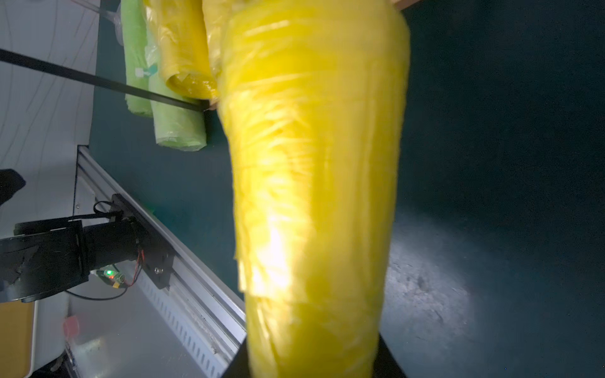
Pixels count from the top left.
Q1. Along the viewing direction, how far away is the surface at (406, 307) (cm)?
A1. Roughly 17 centimeters from the viewpoint.

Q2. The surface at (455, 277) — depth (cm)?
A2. The depth is 15 centimeters.

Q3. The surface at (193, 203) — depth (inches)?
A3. The depth is 12 inches.

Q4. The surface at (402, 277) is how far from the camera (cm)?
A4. 17 centimeters or so.

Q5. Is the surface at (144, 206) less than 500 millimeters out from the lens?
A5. yep

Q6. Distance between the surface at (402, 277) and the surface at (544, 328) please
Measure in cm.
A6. ~8 centimeters

